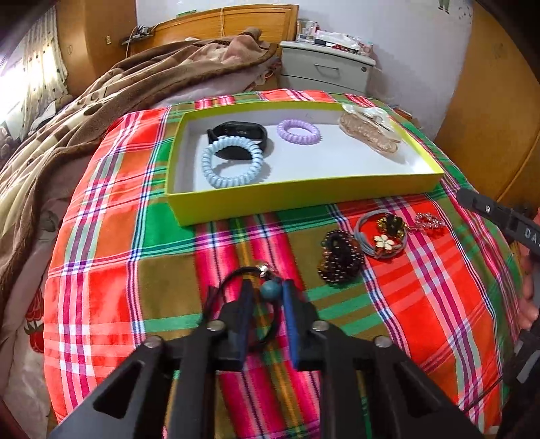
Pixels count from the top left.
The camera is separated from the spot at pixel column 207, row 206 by 5.4in.
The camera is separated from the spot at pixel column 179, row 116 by 10.0in.
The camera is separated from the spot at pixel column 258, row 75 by 26.0in.
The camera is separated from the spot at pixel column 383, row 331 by 4.3in.
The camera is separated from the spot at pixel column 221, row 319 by 3.3in.
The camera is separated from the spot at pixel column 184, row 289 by 4.8in.
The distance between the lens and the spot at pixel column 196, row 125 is 8.6in.
